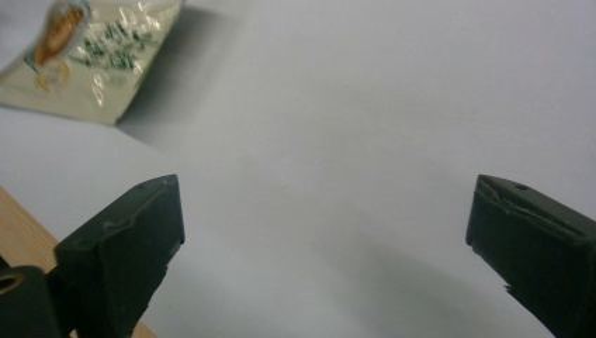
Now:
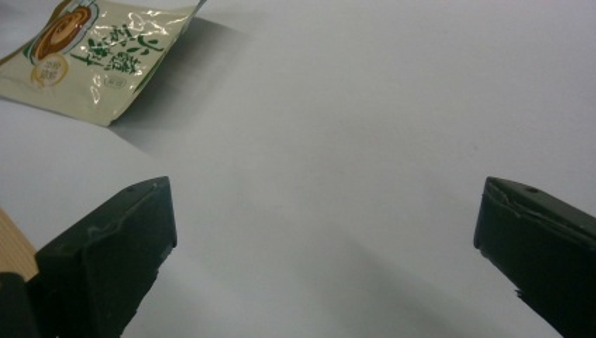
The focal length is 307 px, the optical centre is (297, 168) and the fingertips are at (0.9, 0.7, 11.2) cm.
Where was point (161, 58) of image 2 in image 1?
[157, 52]
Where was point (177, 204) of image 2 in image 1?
[185, 201]
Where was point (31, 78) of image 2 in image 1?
[36, 84]
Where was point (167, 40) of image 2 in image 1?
[161, 31]
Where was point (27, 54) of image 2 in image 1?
[27, 60]
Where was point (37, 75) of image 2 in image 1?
[41, 81]
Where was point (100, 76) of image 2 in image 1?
[100, 76]
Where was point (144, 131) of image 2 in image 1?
[148, 126]
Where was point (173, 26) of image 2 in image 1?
[165, 16]
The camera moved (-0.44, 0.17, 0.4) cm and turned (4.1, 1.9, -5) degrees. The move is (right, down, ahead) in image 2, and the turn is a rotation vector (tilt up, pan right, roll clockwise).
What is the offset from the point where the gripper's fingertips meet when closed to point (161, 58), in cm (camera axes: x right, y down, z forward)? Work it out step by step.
In image 1: (157, 52)
Lens distortion: small
With the camera's turn undone = (157, 52) rotated by (-4.1, -1.9, 5) degrees = (158, 63)
Shift in y = 63 - 58 = 5 px, too small to triangulate
Estimated depth ≈ 22.5 cm
Right of the camera = (x - centre x) * depth / focal length = (161 - 297) * 22.5 / 307 = -10.0 cm
Down from the camera = (y - centre y) * depth / focal length = (58 - 168) * 22.5 / 307 = -8.1 cm
Offset = (right, down, depth) - fingertips = (-10.0, -8.1, 22.5) - (0.9, 0.7, 11.2) = (-10.9, -8.8, 11.3) cm
Between the fingers? no
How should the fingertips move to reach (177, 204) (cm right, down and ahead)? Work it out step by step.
In image 1: (185, 201)
Lens distortion: small
With the camera's turn undone = (185, 201) rotated by (-4.1, -1.9, 5) degrees = (169, 213)
Shift in y = 213 - 204 = 9 px, too small to triangulate
Estimated depth ≈ 16.8 cm
Right of the camera = (x - centre x) * depth / focal length = (177 - 297) * 16.8 / 307 = -6.6 cm
Down from the camera = (y - centre y) * depth / focal length = (204 - 168) * 16.8 / 307 = 2.0 cm
Offset = (right, down, depth) - fingertips = (-6.6, 2.0, 16.8) - (0.9, 0.7, 11.2) = (-7.5, 1.3, 5.6) cm
Between the fingers? no
